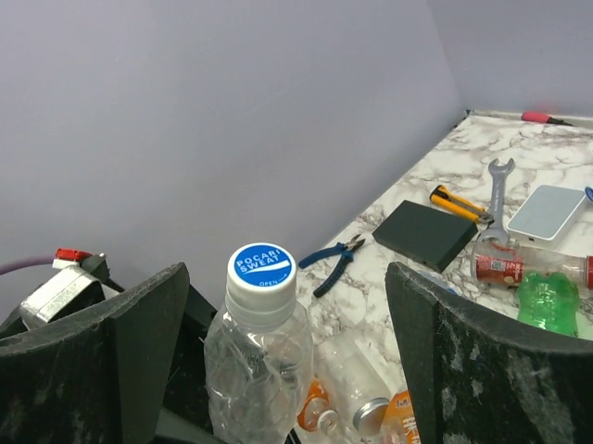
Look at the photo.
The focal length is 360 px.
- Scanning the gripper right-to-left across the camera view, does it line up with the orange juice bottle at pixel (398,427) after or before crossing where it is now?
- Before
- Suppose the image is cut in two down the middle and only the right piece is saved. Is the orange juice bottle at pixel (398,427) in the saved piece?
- Yes
